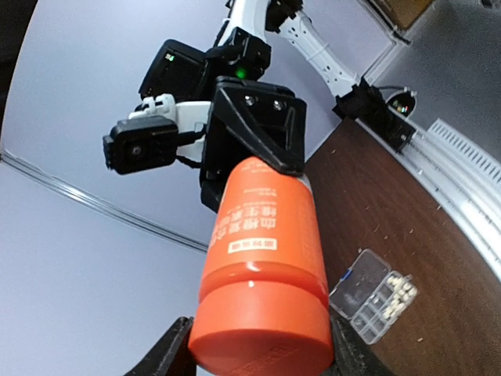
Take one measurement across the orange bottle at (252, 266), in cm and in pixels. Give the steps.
Physical span ≈ 4.5 cm
Opposite edges: (205, 266), (323, 266)
Span in the image = 323 − 205 = 118 px
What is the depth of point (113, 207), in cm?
86.7
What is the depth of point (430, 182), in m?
0.43
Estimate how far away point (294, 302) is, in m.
0.08
